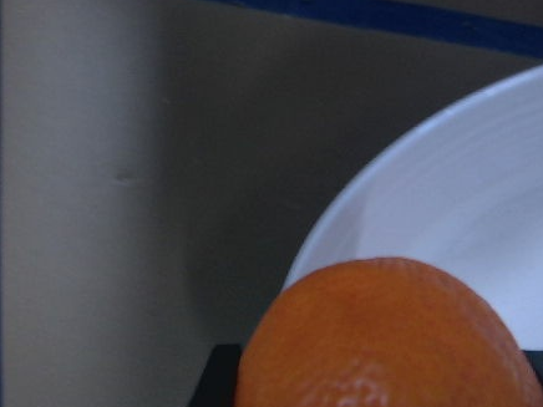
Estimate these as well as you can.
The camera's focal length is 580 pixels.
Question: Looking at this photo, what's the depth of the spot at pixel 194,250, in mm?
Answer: 211 millimeters.

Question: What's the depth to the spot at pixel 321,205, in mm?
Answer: 198 millimeters.

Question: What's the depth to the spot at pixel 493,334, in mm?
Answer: 130 millimeters.

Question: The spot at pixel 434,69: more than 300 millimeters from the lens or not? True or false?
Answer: False.

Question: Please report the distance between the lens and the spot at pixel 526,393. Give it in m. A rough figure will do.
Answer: 0.12 meters.

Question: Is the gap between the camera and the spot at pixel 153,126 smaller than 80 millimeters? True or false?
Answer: False.

